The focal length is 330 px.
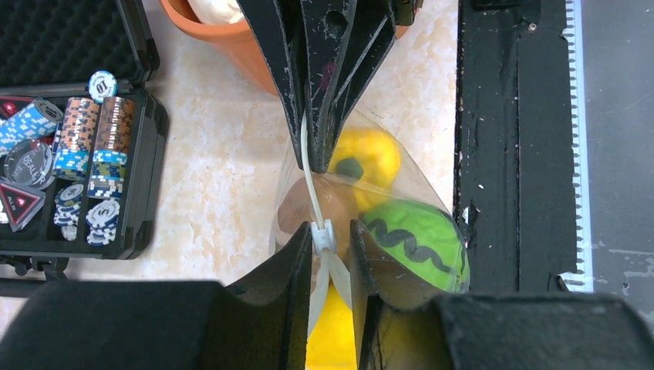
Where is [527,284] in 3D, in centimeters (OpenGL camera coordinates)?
(19.6, -10.0, -33.0)

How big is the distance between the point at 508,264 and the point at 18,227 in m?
0.58

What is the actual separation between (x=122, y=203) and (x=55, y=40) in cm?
24.1

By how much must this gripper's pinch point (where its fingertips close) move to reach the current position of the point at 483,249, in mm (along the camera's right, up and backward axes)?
(160, -48, -200)

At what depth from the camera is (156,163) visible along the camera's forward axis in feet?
1.40

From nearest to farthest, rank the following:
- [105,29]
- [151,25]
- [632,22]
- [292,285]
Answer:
[292,285], [632,22], [105,29], [151,25]

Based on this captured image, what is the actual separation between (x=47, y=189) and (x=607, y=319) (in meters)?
0.53

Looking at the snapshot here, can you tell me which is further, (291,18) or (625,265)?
(625,265)

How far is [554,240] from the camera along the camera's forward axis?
0.34 meters

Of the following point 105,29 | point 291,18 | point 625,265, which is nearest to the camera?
point 291,18

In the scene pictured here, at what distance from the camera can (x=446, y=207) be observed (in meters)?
0.36

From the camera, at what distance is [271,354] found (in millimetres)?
66

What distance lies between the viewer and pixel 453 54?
0.40 metres

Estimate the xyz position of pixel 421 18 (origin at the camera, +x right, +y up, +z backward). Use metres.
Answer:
(0.112, 0.211, -0.418)

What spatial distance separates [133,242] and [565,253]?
47.1cm

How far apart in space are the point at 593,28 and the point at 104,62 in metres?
0.59

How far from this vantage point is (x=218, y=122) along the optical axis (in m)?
0.44

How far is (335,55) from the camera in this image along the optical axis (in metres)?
0.12

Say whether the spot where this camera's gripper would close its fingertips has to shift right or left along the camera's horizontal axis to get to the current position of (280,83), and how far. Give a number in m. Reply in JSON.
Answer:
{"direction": "left", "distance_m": 0.021}

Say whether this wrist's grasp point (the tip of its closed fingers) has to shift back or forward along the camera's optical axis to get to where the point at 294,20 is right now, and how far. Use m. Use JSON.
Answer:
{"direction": "back", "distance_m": 0.031}

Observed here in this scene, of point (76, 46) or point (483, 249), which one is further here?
point (76, 46)

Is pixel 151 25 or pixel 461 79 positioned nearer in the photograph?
pixel 461 79

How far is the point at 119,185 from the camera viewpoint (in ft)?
1.26

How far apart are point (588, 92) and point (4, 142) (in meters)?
0.69

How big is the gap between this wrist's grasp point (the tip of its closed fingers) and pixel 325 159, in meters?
0.04

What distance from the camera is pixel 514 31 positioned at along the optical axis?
0.39m

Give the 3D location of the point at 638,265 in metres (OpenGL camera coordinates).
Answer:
(0.295, -0.077, -0.317)
